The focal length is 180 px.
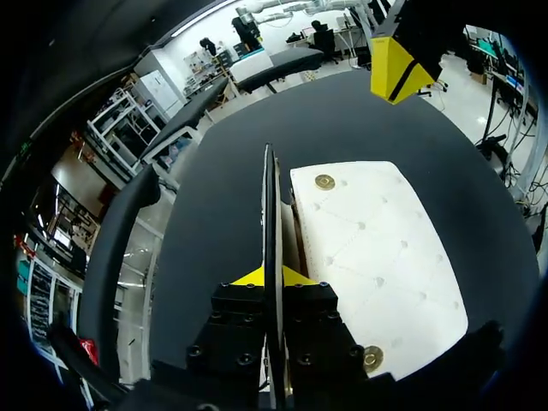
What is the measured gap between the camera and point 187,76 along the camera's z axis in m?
3.905

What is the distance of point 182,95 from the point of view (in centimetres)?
393.7

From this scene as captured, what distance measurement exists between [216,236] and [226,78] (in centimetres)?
256.6

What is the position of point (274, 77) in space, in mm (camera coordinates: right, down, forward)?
(5, -963, 1143)

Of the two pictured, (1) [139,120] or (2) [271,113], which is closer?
(2) [271,113]

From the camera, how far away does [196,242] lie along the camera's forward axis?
1.037 feet

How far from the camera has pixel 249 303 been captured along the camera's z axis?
0.240ft

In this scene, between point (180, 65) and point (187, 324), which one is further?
point (180, 65)

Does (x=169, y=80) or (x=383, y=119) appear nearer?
(x=383, y=119)

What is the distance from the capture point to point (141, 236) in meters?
1.943

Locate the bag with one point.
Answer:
(377, 257)

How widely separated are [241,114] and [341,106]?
1.281 feet

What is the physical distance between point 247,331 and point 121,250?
35.54 inches

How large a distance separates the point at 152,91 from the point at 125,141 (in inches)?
63.24

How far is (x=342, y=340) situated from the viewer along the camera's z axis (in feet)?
0.167

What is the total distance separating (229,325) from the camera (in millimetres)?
64

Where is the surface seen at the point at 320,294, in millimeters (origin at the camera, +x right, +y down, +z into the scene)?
(22, 42, 75)

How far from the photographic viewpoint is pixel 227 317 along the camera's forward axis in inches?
2.75
